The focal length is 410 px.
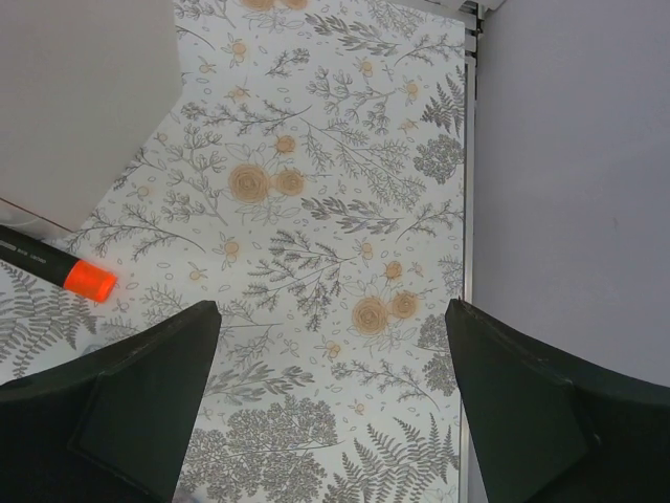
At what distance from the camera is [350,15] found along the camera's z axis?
45.5 cm

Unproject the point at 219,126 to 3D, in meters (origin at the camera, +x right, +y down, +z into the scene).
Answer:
(-0.113, -0.127, 0.400)

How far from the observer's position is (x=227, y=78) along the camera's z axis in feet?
1.335

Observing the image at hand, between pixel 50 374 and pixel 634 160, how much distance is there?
40.2 centimetres

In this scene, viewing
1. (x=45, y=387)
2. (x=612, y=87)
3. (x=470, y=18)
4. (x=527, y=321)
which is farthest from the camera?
(x=470, y=18)

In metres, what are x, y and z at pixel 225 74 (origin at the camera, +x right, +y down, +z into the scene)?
(-0.109, -0.180, 0.407)

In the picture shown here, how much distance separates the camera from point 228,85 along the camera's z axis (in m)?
0.407

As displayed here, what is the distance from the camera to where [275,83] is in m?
0.421

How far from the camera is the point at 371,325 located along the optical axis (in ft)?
1.410

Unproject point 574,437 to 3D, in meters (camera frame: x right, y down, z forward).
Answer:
(0.041, 0.031, 0.069)

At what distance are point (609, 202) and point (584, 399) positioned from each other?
0.347 m

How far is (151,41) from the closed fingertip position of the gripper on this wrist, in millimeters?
251

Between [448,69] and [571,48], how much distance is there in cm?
13.2

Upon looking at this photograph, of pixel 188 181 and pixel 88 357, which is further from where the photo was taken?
pixel 188 181

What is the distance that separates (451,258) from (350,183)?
0.144m

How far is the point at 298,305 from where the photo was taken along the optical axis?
409 millimetres

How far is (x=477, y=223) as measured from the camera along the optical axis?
484mm

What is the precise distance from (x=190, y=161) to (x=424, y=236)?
0.256m

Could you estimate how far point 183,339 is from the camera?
115 millimetres

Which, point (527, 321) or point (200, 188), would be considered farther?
point (527, 321)

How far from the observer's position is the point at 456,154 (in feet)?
1.575

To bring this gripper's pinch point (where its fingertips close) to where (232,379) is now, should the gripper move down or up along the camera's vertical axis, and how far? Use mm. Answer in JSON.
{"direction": "down", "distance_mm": 97}

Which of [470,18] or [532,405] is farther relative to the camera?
[470,18]

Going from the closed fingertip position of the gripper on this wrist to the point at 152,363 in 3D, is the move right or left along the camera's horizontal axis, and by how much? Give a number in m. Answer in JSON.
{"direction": "left", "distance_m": 0.041}

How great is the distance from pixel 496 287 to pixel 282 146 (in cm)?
28.3

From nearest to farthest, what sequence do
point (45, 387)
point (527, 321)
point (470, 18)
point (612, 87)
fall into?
point (45, 387)
point (612, 87)
point (527, 321)
point (470, 18)

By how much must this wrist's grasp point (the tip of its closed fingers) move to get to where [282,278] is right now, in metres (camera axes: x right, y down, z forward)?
(-0.051, 0.003, 0.257)
